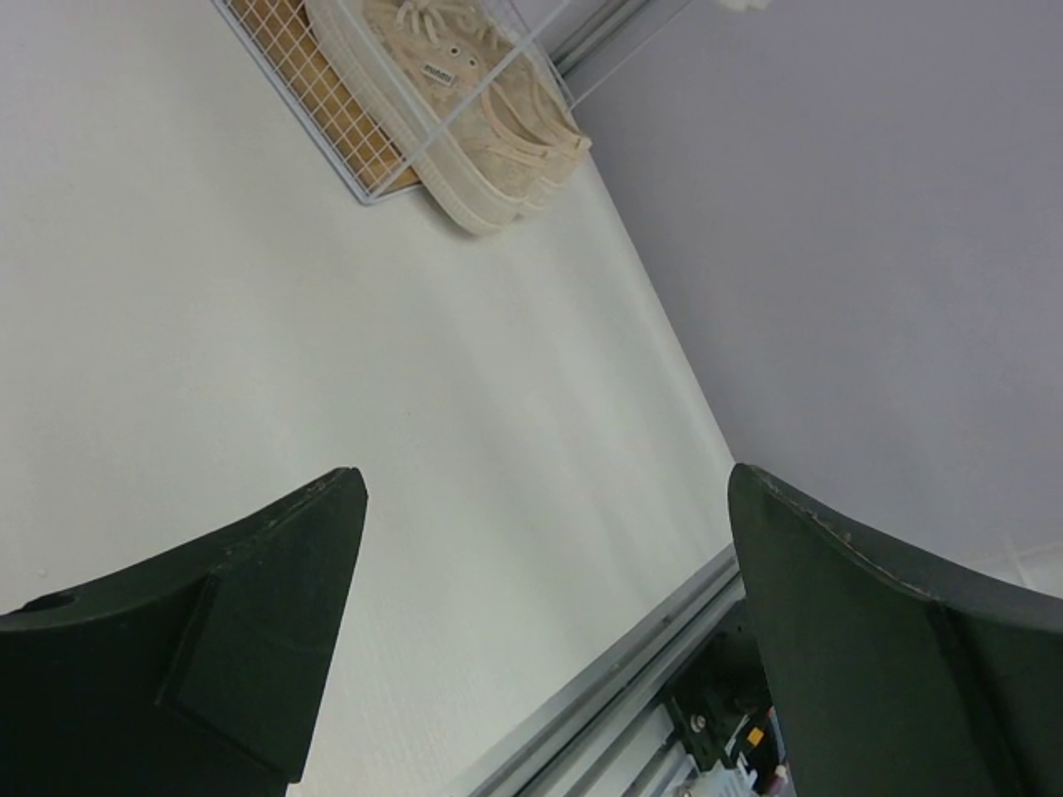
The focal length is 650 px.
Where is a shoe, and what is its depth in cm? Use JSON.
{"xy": [407, 70], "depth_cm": 48.2}
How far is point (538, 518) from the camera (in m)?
0.478
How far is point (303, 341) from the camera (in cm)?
38.5
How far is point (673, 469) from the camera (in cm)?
66.8
